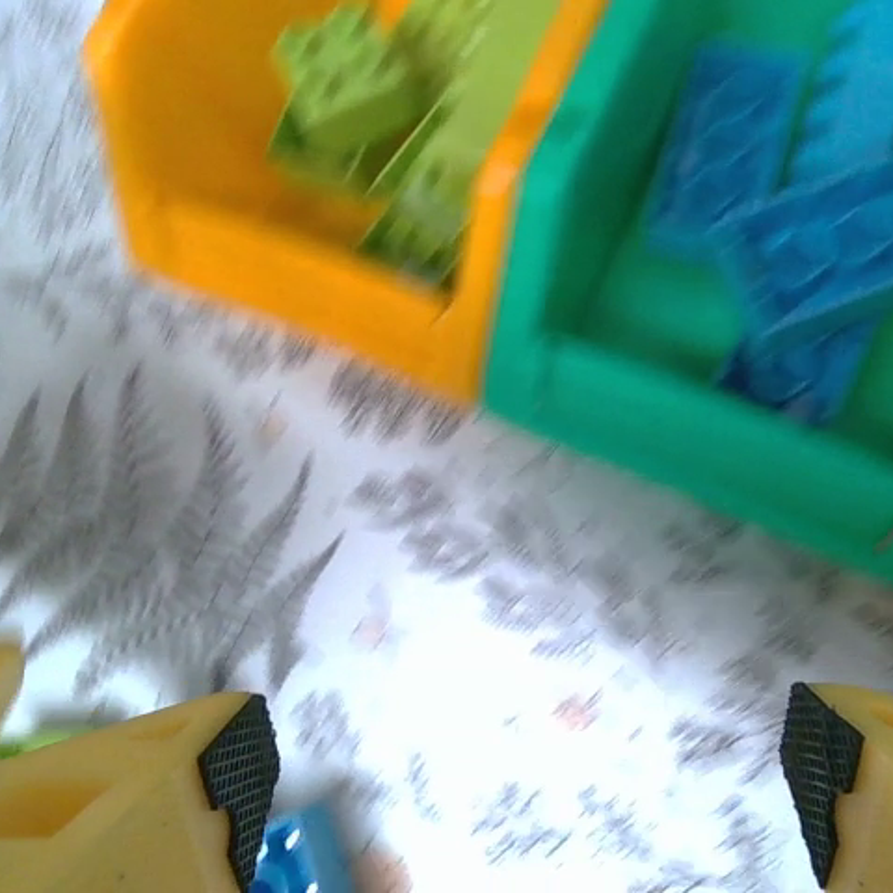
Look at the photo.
Prompt: which direction does the lime green lego @ (x=356, y=88) need to be dragged to reach the blue lego @ (x=860, y=110), right or left?
Response: Right.

Prompt: To line up with the blue brick @ (x=724, y=153), should the gripper slide right or left?
Response: Right.

